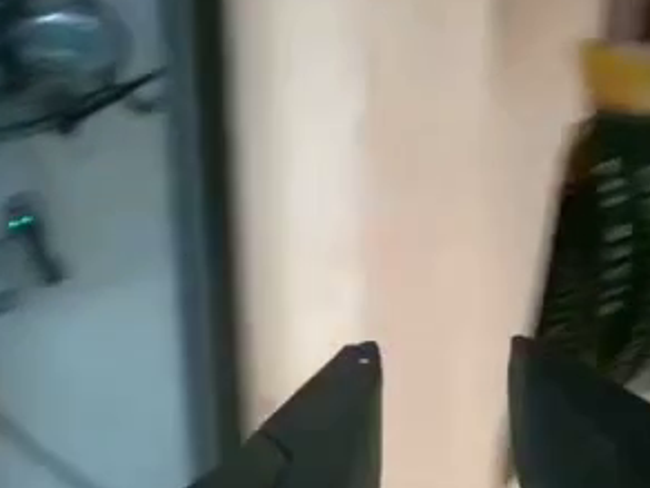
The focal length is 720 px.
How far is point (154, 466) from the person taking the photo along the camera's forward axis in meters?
1.987

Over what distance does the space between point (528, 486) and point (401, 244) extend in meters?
0.143

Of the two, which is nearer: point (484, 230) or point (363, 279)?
point (484, 230)

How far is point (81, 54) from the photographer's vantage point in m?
1.867

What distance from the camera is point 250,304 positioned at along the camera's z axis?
28.9 cm

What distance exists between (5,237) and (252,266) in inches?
90.83

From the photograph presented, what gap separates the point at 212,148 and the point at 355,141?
0.066 meters

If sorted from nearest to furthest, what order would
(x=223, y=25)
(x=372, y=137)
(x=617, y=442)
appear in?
1. (x=617, y=442)
2. (x=372, y=137)
3. (x=223, y=25)

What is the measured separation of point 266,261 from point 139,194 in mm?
1583

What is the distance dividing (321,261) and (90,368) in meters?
2.031

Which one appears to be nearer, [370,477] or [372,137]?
[370,477]

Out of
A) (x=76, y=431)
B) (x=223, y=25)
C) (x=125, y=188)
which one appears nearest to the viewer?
(x=223, y=25)

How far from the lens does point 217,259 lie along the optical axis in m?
0.284

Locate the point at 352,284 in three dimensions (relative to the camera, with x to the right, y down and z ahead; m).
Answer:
(0.010, 0.014, 0.249)

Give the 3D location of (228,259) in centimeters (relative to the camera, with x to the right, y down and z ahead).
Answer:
(-3.8, 0.6, 28.8)

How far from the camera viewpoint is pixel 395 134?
0.226 m

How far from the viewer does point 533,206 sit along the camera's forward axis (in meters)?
0.197

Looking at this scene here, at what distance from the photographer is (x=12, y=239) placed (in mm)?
2342

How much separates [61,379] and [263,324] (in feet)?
7.185

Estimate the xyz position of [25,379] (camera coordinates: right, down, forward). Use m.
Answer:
(-0.995, 0.452, 2.471)

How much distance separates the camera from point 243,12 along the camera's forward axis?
26.4 centimetres

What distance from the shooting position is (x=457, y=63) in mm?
205
